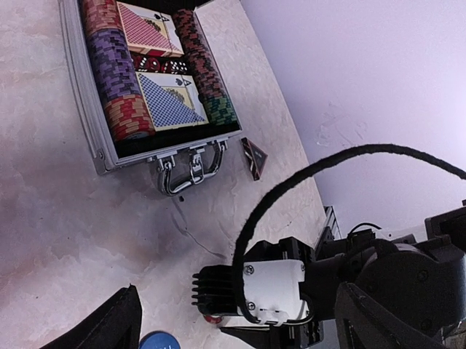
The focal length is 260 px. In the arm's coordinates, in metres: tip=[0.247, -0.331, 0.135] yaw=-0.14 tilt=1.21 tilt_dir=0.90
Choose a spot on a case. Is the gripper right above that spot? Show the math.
Case: at (161, 149)
Going straight down, the gripper lands at: (99, 292)
Offset right in the image ≈ 0.021 m
Offset up in the image ≈ 0.123 m
Image right, in the arm's axes = (cos(yaw), sin(yaw)) = (cos(-0.14), sin(-0.14)) = (0.990, -0.140)
Image up, in the arm's axes = (-sin(yaw), cos(yaw)) = (0.140, 0.990)
Move = offset right · image right + offset up · image up = 0.021 · (0.990, -0.140) + 0.123 · (0.140, 0.990) = (0.038, 0.119) m
New position = tip + move = (0.247, -0.331) + (0.038, 0.119) = (0.285, -0.212) m
Length of the move = √(0.038² + 0.119²) = 0.125 m
Lined up (within 0.02 m)? 0.125 ≥ 0.02, so no
